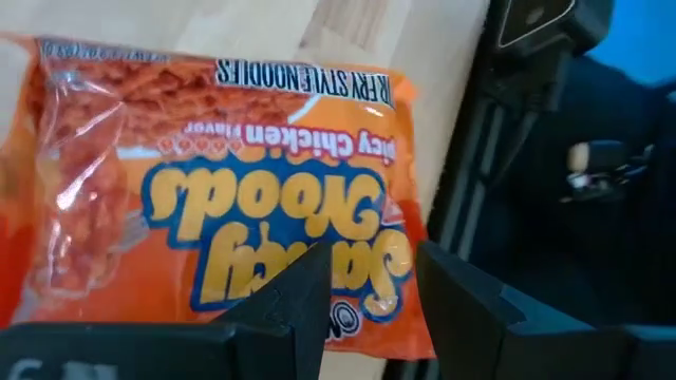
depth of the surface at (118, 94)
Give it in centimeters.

approx. 10.8 cm

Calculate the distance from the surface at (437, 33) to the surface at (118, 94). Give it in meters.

approx. 0.174 m

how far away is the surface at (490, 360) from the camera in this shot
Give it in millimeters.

approx. 62 mm

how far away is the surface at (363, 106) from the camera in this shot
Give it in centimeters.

approx. 13.5 cm

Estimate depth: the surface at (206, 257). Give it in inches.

approx. 4.2 in

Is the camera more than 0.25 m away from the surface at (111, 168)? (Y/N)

N

